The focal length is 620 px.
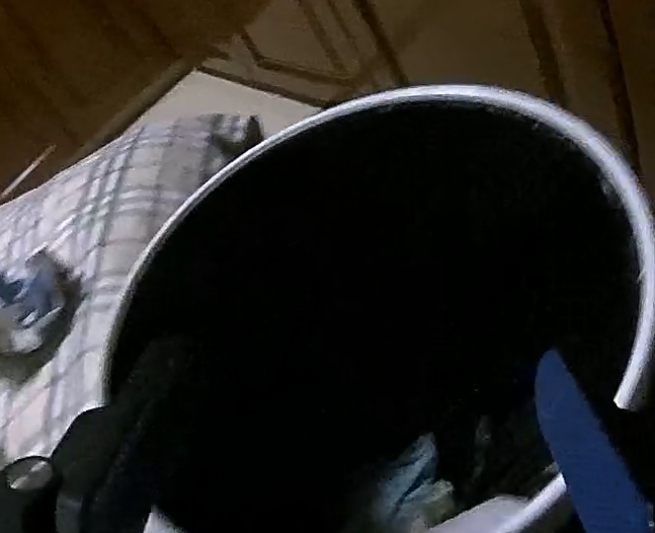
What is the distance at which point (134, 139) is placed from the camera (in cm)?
40.6

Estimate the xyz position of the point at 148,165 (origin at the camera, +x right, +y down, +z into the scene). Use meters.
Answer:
(-0.111, -0.060, 0.374)

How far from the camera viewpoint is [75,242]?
0.333 meters

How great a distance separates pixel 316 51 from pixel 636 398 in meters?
0.945

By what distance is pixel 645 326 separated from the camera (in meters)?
0.150

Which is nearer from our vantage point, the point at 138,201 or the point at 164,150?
the point at 138,201

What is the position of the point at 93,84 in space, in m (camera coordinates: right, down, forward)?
(-0.599, -0.446, 1.473)

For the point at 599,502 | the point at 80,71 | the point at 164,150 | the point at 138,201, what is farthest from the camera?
the point at 80,71

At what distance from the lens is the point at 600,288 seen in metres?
0.204

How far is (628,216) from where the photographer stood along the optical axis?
176 mm

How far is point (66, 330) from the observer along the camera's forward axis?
28.9cm

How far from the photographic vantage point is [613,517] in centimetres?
8.6

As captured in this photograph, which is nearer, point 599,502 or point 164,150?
point 599,502

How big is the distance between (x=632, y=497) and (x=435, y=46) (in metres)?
0.747

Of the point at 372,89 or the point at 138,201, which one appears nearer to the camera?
the point at 138,201

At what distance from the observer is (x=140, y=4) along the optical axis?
4.746 feet

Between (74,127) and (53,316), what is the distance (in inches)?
53.45

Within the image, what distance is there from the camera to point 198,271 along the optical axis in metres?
0.271

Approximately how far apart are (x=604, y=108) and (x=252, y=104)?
84.7 cm

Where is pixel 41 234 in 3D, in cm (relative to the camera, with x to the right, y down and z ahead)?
(-18.0, -1.6, 36.8)

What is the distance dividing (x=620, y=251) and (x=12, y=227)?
38.3 cm

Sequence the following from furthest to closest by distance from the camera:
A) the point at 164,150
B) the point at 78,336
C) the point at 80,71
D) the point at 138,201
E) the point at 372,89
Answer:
the point at 80,71, the point at 372,89, the point at 164,150, the point at 138,201, the point at 78,336

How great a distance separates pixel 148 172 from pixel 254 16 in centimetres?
78.5
